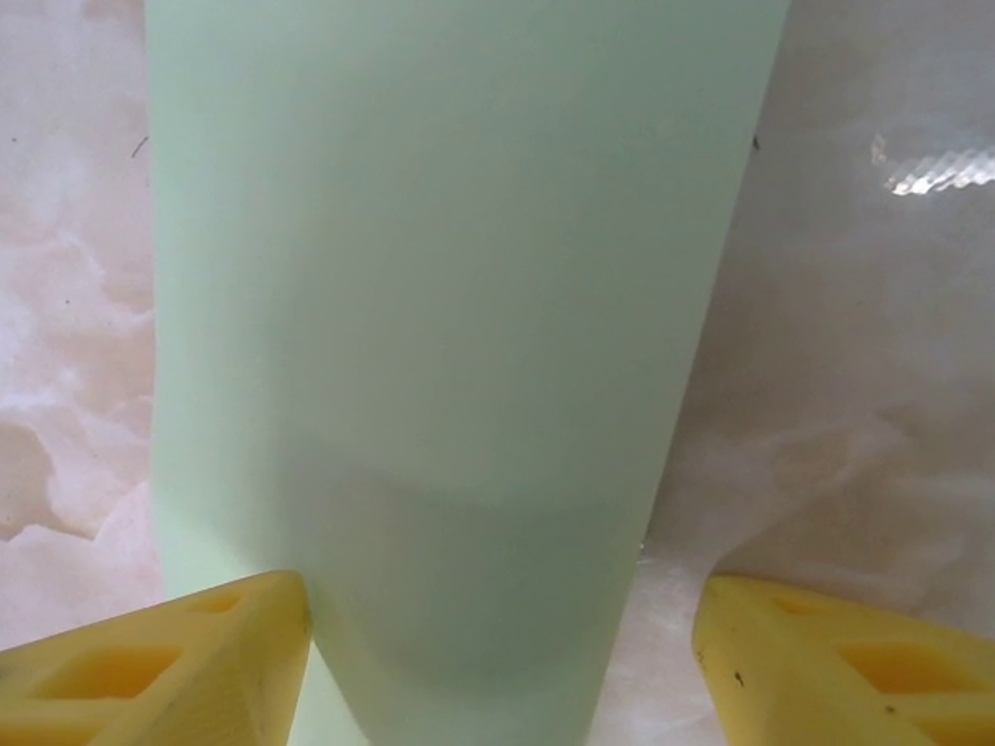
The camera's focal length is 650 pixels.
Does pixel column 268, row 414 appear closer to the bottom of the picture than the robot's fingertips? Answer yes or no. no
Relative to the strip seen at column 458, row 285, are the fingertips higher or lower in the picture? lower
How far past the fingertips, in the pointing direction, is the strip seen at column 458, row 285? around 11 mm
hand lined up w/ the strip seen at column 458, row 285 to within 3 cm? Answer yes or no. no
